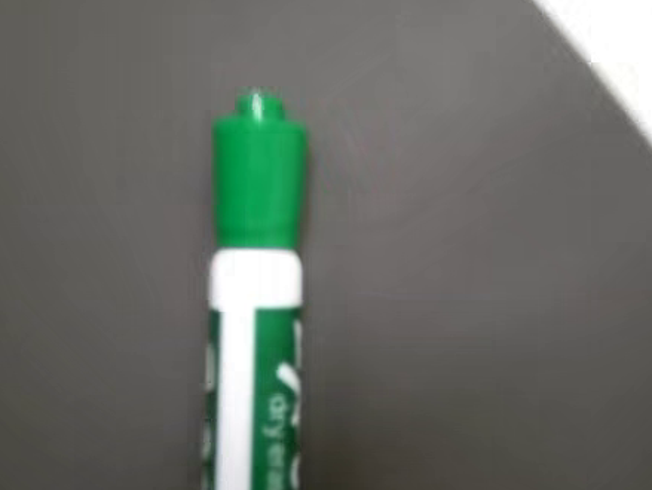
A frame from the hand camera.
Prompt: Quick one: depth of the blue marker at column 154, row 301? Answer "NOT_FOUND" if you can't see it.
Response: NOT_FOUND

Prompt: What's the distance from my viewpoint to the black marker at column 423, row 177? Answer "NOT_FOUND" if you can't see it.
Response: NOT_FOUND

